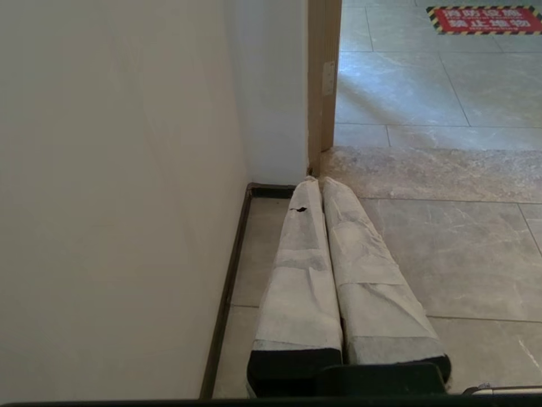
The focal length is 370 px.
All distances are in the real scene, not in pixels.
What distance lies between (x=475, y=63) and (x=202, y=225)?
5.124 ft

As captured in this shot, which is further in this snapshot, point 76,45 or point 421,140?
point 421,140

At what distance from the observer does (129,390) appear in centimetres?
42.2

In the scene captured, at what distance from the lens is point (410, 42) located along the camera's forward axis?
179.8 cm

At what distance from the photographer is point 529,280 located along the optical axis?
2.774 ft

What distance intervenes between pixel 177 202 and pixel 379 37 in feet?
5.59

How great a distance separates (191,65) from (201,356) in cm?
51.5

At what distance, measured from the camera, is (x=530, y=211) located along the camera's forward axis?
0.99 m

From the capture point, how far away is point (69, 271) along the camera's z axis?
316mm

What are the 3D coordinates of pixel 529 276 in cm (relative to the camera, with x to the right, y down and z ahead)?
(62.6, 17.7, 85.3)

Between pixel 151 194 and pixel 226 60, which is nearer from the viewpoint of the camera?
pixel 151 194

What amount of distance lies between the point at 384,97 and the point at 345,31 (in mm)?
688

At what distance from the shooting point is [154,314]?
48.4cm

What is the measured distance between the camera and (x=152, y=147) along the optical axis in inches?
18.18

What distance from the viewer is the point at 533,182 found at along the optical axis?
1.07 meters

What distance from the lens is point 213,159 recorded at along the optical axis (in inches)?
28.29

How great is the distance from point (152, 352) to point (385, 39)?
72.67 inches

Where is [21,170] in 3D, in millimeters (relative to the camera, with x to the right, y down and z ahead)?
(-174, -23, 264)

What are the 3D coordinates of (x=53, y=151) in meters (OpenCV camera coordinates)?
(-0.170, -0.041, 0.294)

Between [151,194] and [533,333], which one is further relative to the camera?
[533,333]

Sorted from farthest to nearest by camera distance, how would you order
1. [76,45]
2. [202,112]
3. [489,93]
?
1. [489,93]
2. [202,112]
3. [76,45]

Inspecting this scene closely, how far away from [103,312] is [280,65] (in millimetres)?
629

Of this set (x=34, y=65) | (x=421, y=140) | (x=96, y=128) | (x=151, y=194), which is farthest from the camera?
(x=421, y=140)
